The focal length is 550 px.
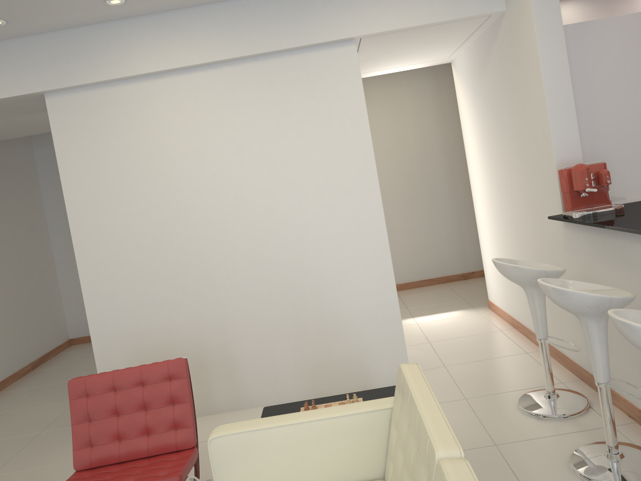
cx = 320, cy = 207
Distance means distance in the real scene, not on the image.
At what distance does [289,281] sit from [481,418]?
172cm

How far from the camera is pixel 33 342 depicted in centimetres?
704

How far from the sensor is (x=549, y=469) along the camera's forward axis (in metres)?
2.95

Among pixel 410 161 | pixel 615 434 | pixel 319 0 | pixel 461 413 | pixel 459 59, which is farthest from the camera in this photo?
pixel 410 161

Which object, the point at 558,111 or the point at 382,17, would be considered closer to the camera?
the point at 558,111

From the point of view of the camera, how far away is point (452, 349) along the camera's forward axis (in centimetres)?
506

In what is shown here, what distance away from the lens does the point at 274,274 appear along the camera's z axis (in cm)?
443

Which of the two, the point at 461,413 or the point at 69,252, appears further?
the point at 69,252

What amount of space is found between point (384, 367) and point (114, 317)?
221 cm

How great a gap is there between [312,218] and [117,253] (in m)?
1.58

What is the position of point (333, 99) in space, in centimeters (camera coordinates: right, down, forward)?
(11, -85, 436)

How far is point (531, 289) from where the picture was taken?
141 inches

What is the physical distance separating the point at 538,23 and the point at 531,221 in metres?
1.54

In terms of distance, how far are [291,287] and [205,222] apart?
2.83 ft

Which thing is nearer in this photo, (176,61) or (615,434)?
(615,434)

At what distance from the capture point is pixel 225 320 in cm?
445

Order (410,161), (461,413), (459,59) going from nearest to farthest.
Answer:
1. (461,413)
2. (459,59)
3. (410,161)

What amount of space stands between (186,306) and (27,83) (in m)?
2.12

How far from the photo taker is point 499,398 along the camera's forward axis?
3900 millimetres

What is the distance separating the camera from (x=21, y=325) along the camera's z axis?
686 centimetres

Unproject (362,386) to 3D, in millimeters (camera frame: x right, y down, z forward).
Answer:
(340, 1436, 4465)

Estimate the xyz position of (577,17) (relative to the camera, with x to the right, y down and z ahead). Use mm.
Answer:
(2727, -2021, 5880)

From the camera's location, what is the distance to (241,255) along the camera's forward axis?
4.42 metres
